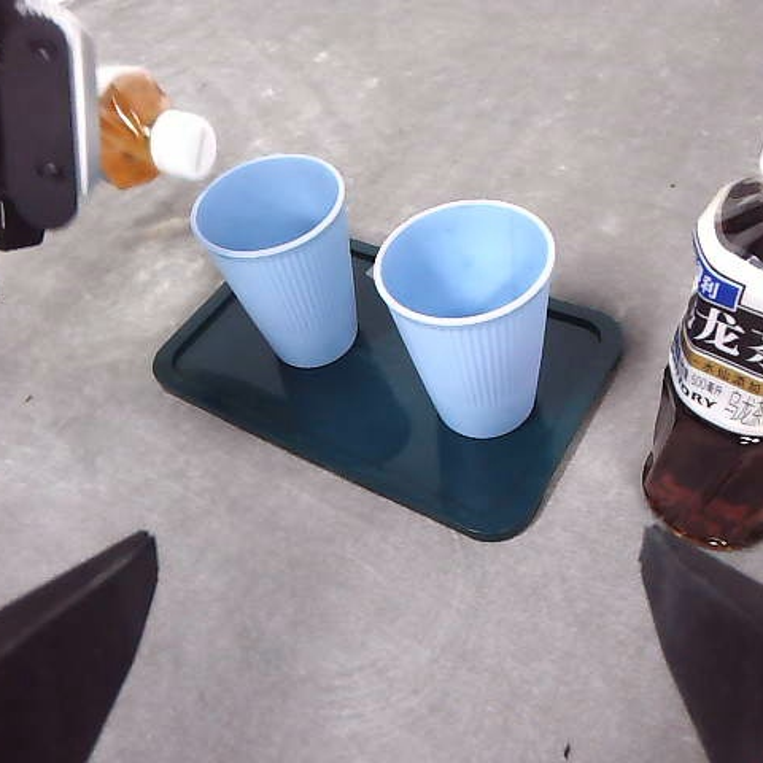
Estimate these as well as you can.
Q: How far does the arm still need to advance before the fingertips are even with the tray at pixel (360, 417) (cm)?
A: 28.1cm from the fingertips.
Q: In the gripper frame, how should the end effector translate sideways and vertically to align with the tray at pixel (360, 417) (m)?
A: It's 0.023m to the left and 0.101m down in the gripper's frame.
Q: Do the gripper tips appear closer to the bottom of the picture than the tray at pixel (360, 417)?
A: Yes.
